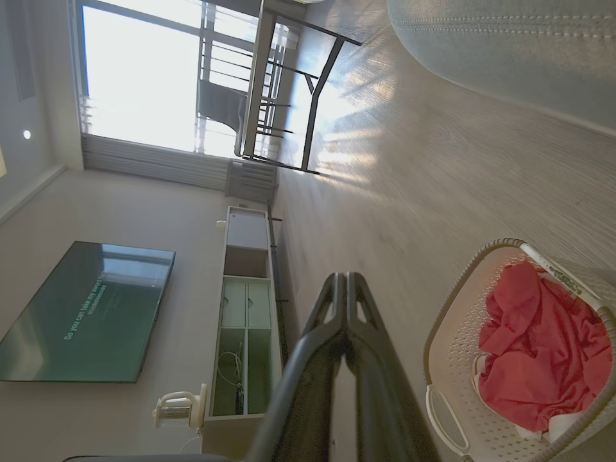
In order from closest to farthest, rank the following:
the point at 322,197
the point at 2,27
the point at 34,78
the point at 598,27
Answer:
the point at 598,27, the point at 322,197, the point at 2,27, the point at 34,78

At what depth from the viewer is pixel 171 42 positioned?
3.60 meters

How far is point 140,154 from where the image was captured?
385.6cm

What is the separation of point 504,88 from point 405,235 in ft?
2.10

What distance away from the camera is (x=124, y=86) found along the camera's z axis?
3719 millimetres

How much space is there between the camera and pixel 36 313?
2179 millimetres

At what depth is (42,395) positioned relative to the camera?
1852 millimetres

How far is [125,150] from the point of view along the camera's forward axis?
3833mm

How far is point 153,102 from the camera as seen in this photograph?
12.495 feet

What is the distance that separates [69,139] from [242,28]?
223.8 centimetres

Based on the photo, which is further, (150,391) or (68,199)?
(68,199)

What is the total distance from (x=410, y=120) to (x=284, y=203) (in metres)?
2.16

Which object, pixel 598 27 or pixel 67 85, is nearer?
pixel 598 27

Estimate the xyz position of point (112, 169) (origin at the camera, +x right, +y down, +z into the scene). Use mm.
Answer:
(-2249, -712, 3882)

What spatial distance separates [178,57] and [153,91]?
48.5cm

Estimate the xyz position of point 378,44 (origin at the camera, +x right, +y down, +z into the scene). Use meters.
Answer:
(0.281, -0.747, 1.227)

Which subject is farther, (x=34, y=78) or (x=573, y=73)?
(x=34, y=78)

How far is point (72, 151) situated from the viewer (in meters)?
3.70

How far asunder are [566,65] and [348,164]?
1.25 m

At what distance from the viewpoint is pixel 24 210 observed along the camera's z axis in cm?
311.1

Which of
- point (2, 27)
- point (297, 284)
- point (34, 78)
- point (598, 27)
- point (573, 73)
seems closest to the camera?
point (598, 27)

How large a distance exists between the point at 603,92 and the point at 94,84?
180.51 inches

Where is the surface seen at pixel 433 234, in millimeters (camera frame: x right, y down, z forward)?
(313, 9, 757)
